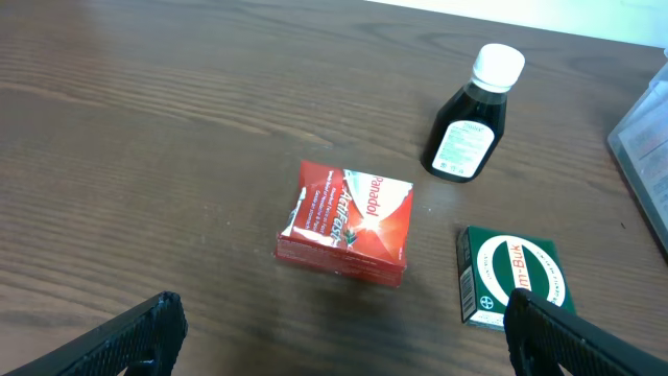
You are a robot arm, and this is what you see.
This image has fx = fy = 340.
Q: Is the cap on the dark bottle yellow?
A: No, the cap on the dark bottle is white.
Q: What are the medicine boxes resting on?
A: They are resting on a wooden table.
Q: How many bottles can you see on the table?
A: One.
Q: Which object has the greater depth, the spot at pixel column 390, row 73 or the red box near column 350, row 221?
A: spot at pixel column 390, row 73
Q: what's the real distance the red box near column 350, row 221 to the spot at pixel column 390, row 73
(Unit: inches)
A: 9.8
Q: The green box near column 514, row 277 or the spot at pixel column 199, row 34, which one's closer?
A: green box near column 514, row 277
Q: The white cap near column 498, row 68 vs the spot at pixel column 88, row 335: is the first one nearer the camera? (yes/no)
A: No.
